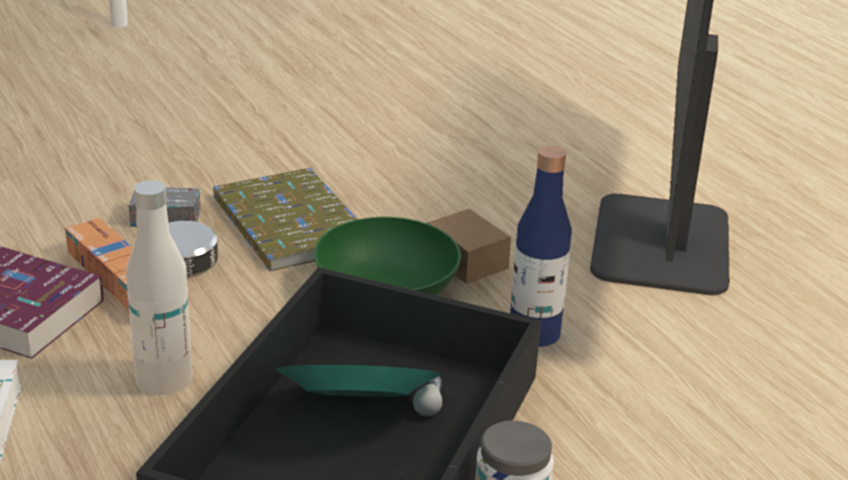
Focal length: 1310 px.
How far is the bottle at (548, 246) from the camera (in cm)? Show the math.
Real span ≈ 5.7 cm
Edge pixels: (516, 243), (569, 248)
Apparent span = √((569 - 516)² + (248 - 243)²) = 53 px
Depth = focal length × real span / apparent span = 1310 × 5.7 / 53 = 140.9 cm
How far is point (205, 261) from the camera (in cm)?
157.7
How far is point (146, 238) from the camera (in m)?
1.299
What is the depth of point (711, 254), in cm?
165.3
